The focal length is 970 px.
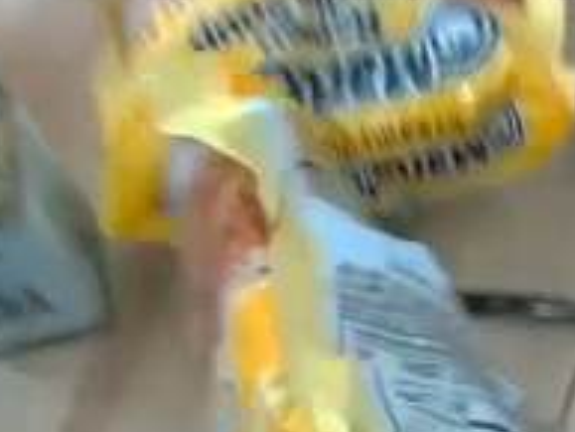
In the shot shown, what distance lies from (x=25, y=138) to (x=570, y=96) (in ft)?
0.428

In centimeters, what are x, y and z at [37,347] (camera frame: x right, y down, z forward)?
(-7.5, 3.9, 28.5)

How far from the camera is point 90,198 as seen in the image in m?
0.311

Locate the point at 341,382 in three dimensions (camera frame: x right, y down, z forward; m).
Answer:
(0.006, 0.020, 0.114)

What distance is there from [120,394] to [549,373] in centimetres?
12.2

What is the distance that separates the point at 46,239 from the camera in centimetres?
23.9

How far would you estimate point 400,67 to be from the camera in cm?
25.0

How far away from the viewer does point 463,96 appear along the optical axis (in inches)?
9.48

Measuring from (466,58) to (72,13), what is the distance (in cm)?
16.1

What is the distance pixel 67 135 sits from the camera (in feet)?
1.061

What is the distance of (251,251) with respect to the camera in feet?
0.467

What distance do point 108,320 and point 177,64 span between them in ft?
0.256

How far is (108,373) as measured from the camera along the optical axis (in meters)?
0.281

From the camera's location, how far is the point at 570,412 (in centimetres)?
26.0

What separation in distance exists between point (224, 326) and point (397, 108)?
0.124 m

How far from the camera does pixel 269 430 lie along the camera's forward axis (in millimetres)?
112

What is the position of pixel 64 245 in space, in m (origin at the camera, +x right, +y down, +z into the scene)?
(-0.057, 0.008, 0.248)

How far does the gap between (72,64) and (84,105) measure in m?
0.018
